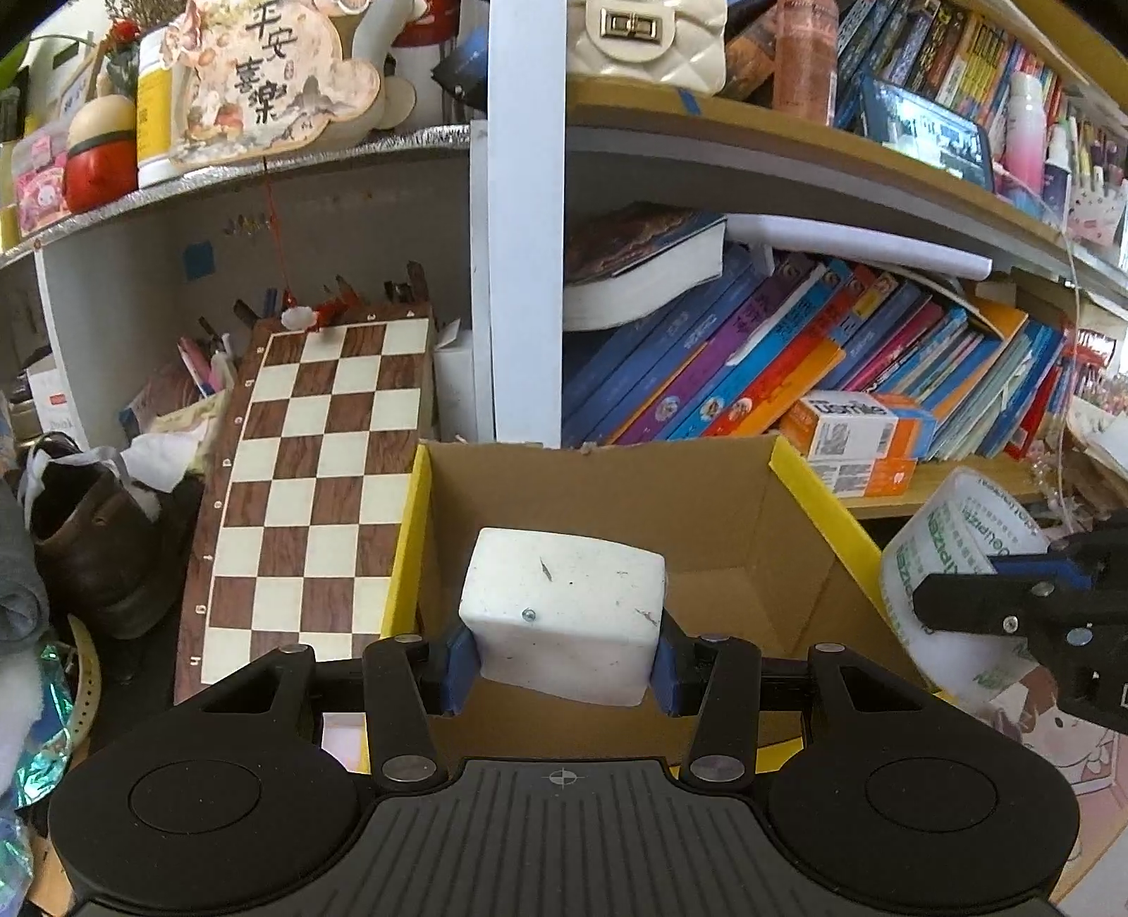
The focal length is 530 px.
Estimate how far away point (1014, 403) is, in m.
0.465
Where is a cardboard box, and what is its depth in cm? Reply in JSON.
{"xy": [769, 561], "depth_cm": 35.2}
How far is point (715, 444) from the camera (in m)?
0.331
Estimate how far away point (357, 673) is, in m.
0.094
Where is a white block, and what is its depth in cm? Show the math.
Position in the image: (562, 616)
Opposite edges: (461, 598), (658, 632)
Apparent size = √((658 - 461)² + (632 - 598)²) = 200 px
True size ≈ 4.9 cm
Distance = focal length × true size / apparent size = 530 × 4.9 / 200 = 13.0 cm
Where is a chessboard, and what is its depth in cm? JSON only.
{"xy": [326, 415], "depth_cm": 31.1}
